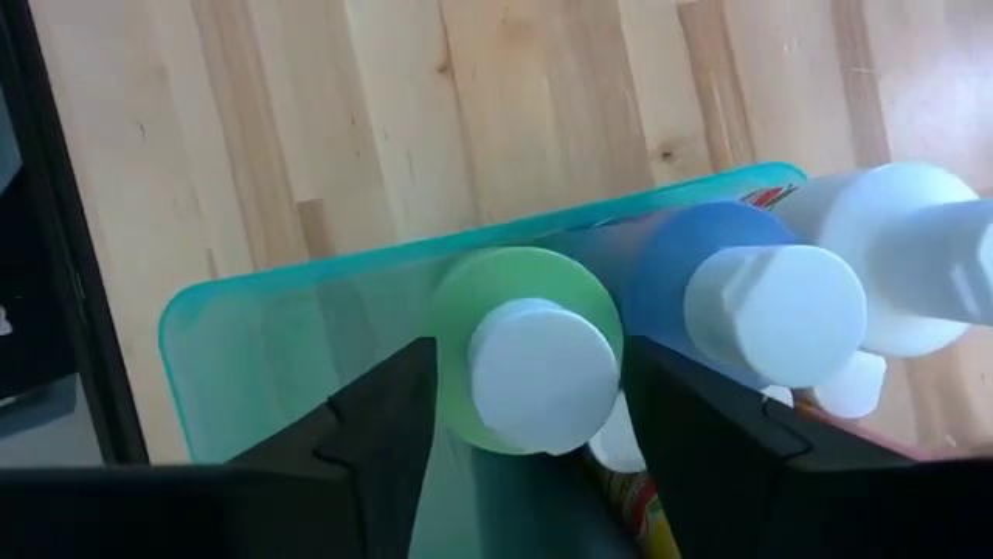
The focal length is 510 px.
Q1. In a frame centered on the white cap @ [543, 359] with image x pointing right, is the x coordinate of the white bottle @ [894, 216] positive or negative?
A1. positive

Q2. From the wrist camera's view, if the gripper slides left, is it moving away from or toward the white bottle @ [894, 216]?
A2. away from

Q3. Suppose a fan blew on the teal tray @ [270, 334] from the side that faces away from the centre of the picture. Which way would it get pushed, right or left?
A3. right

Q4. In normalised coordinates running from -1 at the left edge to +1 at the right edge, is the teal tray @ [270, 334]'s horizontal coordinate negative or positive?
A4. negative

